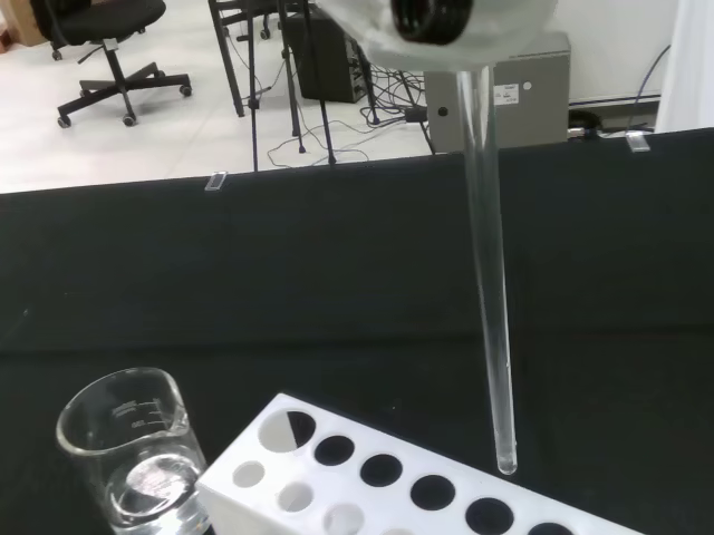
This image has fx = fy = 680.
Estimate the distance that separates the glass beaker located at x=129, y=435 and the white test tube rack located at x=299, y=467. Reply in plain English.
They're about 147 millimeters apart.
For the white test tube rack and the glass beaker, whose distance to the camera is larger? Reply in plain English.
The glass beaker.
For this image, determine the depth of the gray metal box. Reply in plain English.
Estimated at 2145 millimeters.
